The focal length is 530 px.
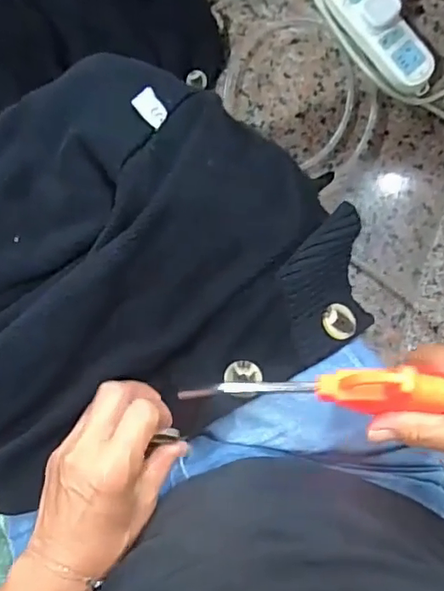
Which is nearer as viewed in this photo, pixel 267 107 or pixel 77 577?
pixel 77 577

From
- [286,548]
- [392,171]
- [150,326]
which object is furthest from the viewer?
[392,171]

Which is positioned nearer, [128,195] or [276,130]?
[128,195]

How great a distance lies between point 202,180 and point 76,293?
0.105 meters

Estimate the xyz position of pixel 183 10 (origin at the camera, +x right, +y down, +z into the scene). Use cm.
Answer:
(-4.8, -36.0, 71.1)

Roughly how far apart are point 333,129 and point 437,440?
53.8 cm

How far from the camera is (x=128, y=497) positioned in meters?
0.327

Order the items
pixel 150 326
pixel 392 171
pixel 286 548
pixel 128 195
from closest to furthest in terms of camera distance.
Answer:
pixel 286 548
pixel 128 195
pixel 150 326
pixel 392 171

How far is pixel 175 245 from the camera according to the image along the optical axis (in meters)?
0.339

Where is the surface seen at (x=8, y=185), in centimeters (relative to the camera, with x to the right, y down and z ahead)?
(-13.6, -6.9, 35.2)

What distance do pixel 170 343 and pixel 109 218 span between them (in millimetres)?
94

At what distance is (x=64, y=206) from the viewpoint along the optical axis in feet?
1.132

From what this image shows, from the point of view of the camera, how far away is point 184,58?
71.8 cm

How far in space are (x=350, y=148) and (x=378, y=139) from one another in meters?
0.038

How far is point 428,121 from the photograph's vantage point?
70.5 cm

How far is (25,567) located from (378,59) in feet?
2.184

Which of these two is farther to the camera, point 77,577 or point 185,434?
point 185,434

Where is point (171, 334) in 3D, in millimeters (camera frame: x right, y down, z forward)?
(-35, 27, 365)

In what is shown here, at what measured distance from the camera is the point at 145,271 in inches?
13.29

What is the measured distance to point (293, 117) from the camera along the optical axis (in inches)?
28.53

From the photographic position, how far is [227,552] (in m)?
0.300

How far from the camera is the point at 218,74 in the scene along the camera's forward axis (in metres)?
0.734

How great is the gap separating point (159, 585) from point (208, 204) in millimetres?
233
